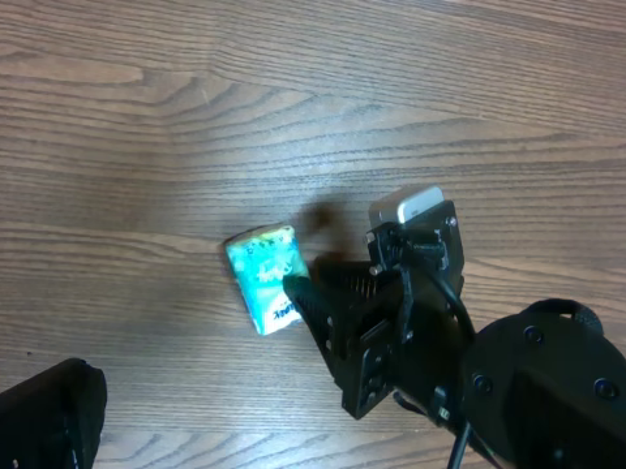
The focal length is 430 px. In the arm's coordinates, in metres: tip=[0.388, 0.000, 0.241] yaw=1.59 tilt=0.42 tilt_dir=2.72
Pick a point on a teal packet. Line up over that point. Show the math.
Teal packet: pixel (262, 252)
Going straight down, the gripper lands at: (243, 260)
Error right in the image ~ 0.014 m
Error up in the image ~ 0.006 m
Image right, in the arm's axes = (cos(yaw), sin(yaw)) = (cos(1.59), sin(1.59)) = (-0.019, 1.000)
Image up, in the arm's axes = (-sin(yaw), cos(yaw)) = (-1.000, -0.019)
Move = error right * image right + error up * image up = 0.014 * (-0.019, 1.000) + 0.006 * (-1.000, -0.019) = (-0.006, 0.014) m
Goal = tip + move = (0.388, 0.000) + (-0.006, 0.014) = (0.382, 0.014) m
Length of the move = sqrt((-0.006)**2 + 0.014**2) = 0.015 m
Lined up before the move (within 0.02 m)? 0.015 < 0.02, so yes
